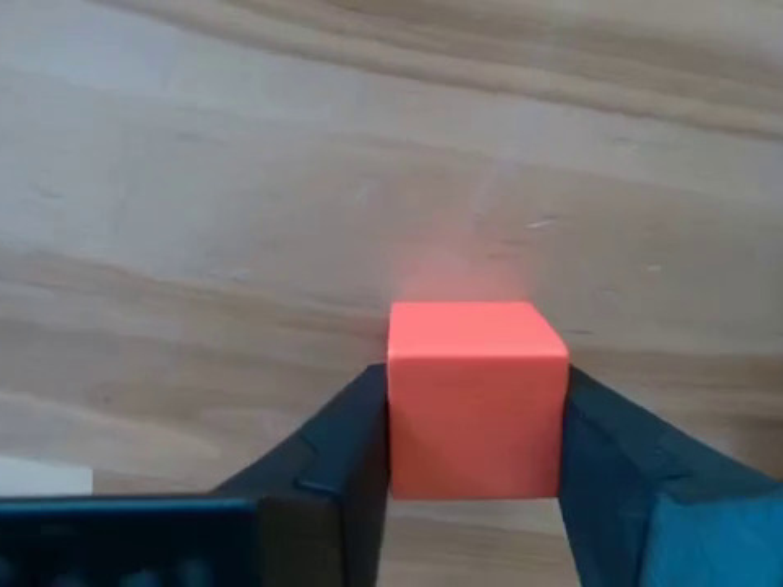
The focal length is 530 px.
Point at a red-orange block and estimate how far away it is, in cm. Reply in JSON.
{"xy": [477, 351], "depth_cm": 8.8}
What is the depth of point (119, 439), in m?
0.132
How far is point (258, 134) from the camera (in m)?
0.112
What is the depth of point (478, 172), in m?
0.114
